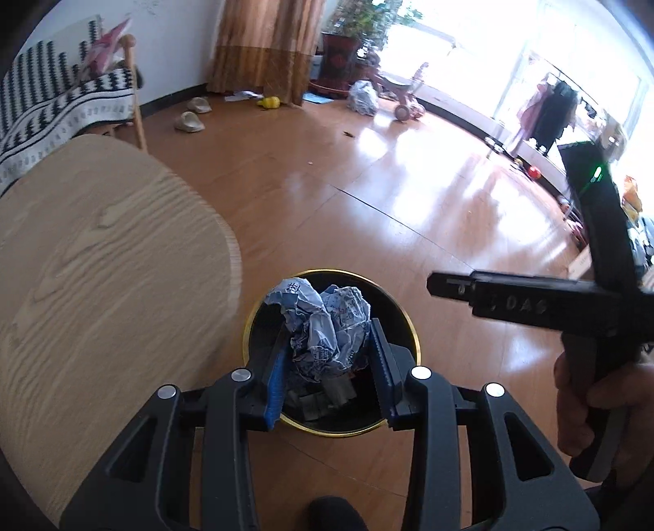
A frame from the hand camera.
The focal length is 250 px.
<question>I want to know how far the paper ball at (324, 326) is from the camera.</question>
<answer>10.1 centimeters</answer>
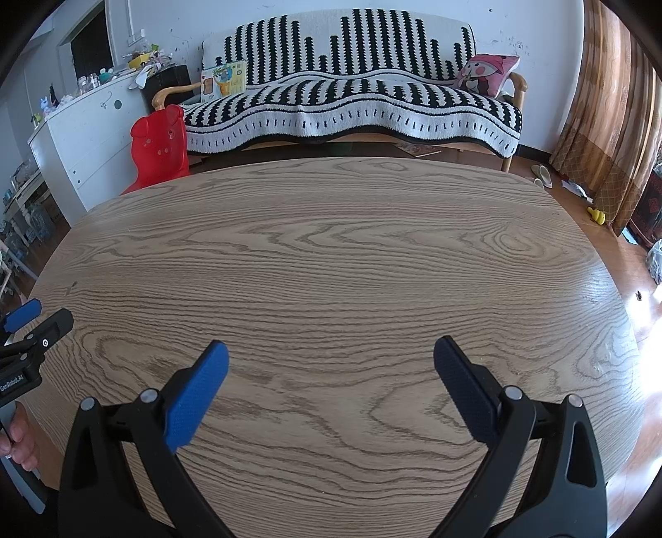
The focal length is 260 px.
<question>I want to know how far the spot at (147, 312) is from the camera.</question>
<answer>22.9 centimeters</answer>
